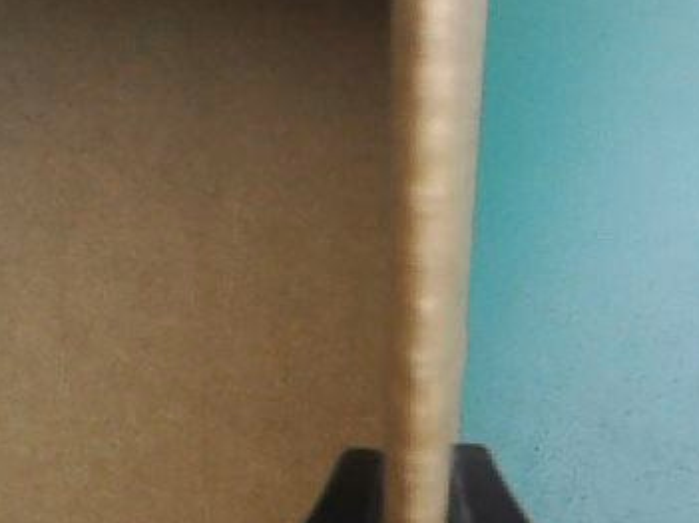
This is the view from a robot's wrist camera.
Not the pixel distance, the real one: how far is the spot at pixel <616, 267> from the spot at pixel <46, 448>?
=> ~0.372 m
what depth is the spot at pixel <138, 181> at
=> ~0.188 m
Please tell me the depth of the spot at pixel <222, 44> as seen from the camera.
=> ~0.184 m
Roughly how far is the spot at pixel <138, 181> from the spot at pixel <634, 36> in the actual scene?
=> ~0.463 m
